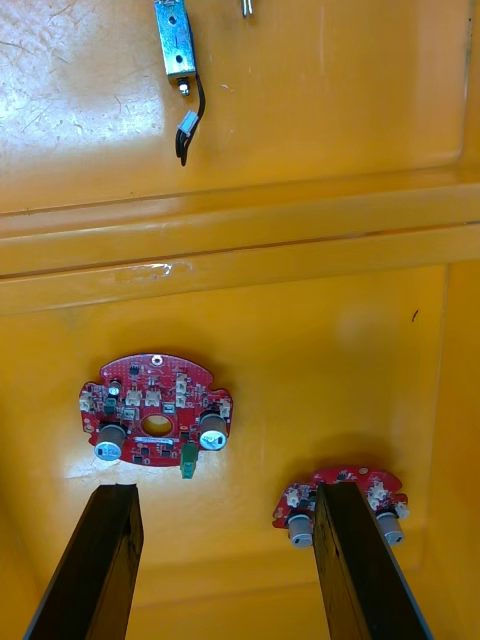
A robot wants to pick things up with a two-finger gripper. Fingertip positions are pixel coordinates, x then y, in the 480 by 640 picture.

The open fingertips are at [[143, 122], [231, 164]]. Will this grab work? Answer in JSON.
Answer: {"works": true}

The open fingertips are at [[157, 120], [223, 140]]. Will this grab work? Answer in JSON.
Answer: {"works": true}

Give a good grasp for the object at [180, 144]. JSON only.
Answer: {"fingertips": [[159, 133], [216, 153]]}

